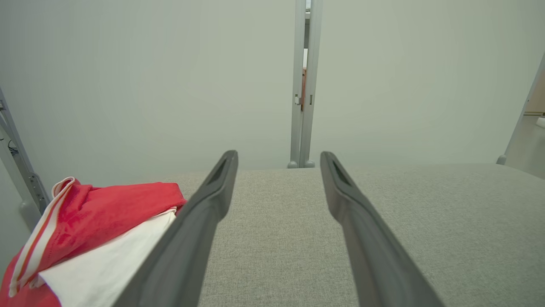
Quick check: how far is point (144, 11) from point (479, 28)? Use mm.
About 1122 mm.

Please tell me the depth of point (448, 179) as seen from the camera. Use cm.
About 46.3 cm.

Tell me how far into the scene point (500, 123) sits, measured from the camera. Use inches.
About 33.2 in.

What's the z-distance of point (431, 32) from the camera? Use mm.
About 691 mm.

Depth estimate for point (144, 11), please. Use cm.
About 60.6 cm.

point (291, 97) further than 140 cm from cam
Nope.

